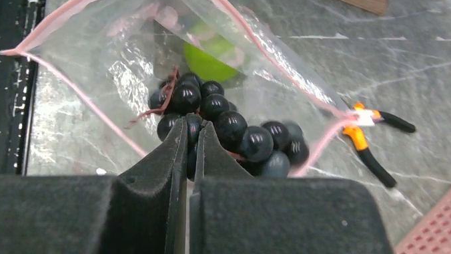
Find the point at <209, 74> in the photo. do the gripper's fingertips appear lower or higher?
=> Lower.
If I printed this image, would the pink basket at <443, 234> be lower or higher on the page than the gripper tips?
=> Lower.
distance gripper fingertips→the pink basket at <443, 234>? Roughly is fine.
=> 327 mm.
